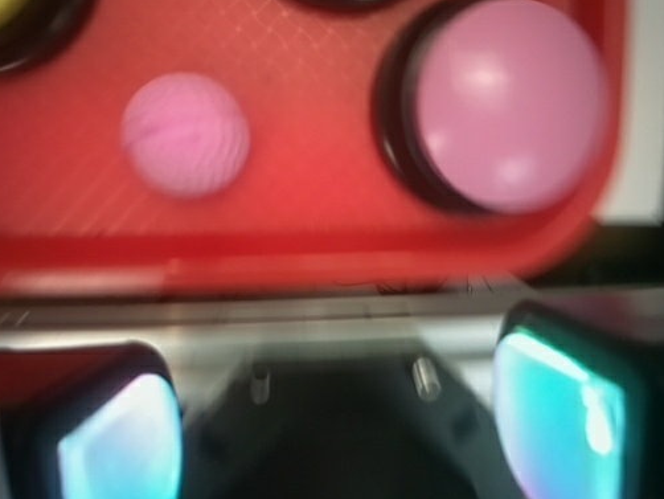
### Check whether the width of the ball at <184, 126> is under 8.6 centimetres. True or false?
True

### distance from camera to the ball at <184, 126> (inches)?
5.1 inches

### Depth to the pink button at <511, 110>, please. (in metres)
0.147 metres

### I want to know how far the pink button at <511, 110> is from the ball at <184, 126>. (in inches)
4.2 inches

